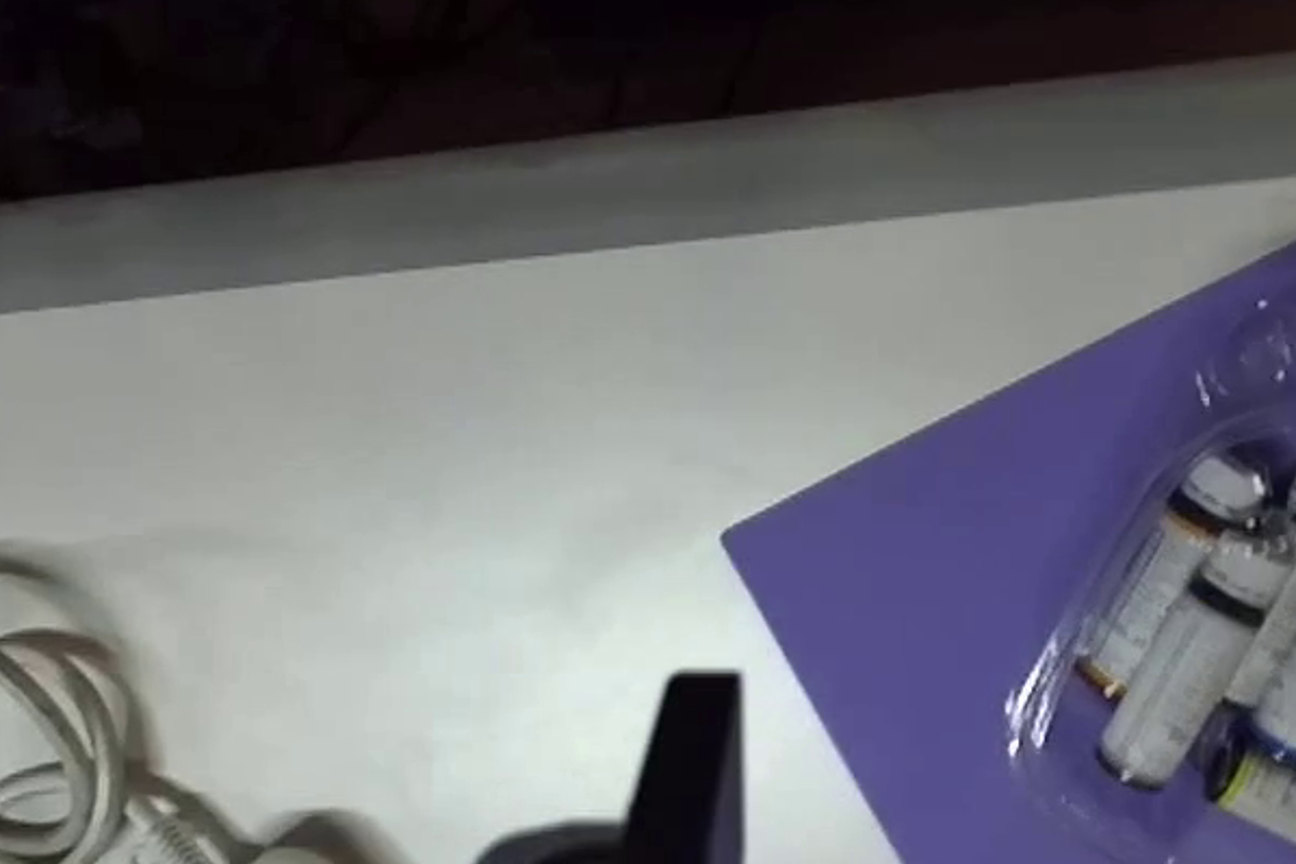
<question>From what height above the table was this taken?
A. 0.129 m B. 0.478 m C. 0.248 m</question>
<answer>B</answer>
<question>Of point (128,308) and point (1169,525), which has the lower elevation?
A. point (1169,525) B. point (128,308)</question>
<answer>B</answer>
